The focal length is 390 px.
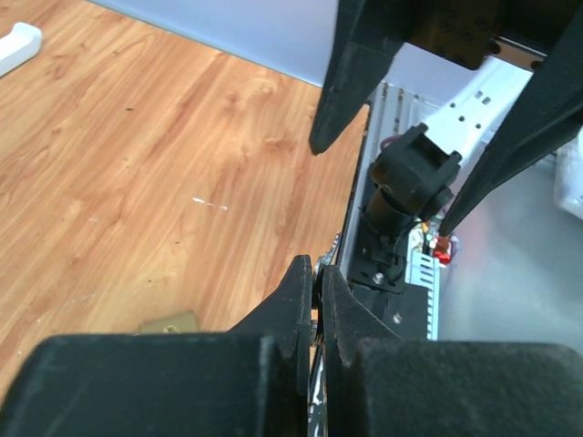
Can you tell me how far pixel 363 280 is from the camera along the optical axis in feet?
1.495

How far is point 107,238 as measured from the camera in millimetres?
430

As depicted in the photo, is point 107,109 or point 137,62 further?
point 137,62

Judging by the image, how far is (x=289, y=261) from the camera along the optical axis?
459 millimetres

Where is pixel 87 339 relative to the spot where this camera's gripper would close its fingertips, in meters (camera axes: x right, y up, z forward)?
(-0.028, 0.009, -0.113)

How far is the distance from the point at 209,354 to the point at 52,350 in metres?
0.014

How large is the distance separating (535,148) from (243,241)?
1.153 ft

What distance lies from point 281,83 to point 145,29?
0.229 metres

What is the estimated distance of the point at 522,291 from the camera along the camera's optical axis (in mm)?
506

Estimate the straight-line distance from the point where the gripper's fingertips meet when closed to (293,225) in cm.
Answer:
34.1

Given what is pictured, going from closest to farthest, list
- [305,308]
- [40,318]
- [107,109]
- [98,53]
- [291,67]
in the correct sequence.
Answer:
[305,308]
[40,318]
[107,109]
[98,53]
[291,67]

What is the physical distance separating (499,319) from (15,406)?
0.538 m

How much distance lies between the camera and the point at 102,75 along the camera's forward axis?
1.840ft

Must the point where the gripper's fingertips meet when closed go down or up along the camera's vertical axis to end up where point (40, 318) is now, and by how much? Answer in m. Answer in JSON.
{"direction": "down", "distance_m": 0.071}

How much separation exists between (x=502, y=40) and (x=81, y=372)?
0.191m

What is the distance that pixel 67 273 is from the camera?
401mm

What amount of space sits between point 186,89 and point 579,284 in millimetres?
637

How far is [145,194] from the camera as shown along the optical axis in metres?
0.469

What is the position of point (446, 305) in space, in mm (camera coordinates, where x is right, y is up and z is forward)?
(191, -107, 469)

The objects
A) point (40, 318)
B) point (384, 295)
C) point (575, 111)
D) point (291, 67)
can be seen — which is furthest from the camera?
point (291, 67)

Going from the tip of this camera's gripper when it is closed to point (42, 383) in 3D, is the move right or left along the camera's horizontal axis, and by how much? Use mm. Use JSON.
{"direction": "left", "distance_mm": 31}

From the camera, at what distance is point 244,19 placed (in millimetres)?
672

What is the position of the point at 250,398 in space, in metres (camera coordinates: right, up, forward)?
(-0.003, -0.015, 0.033)

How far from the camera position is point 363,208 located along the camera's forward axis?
51.1 centimetres

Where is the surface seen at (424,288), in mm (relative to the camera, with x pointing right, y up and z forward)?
(165, -86, 472)

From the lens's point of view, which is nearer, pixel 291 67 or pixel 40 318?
pixel 40 318
